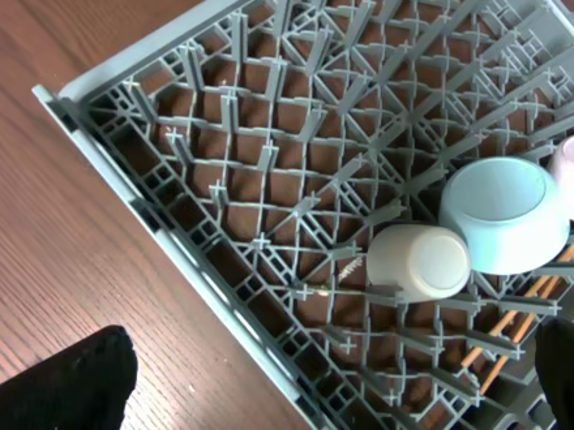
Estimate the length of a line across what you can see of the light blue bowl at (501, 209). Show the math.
Physical span ≈ 10.8 cm
Edges: (482, 161), (523, 271)
Apparent span = √((523 − 482)² + (271 − 161)²) = 117 px
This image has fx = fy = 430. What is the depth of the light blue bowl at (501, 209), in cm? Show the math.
Depth = focal length × physical span / apparent span = 430 × 10.8 / 117 = 39.7 cm
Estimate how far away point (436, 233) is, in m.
0.345
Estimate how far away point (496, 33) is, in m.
0.507
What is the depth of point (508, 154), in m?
0.485
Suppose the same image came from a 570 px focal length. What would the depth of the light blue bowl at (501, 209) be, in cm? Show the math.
Depth = focal length × physical span / apparent span = 570 × 10.8 / 117 = 52.6 cm
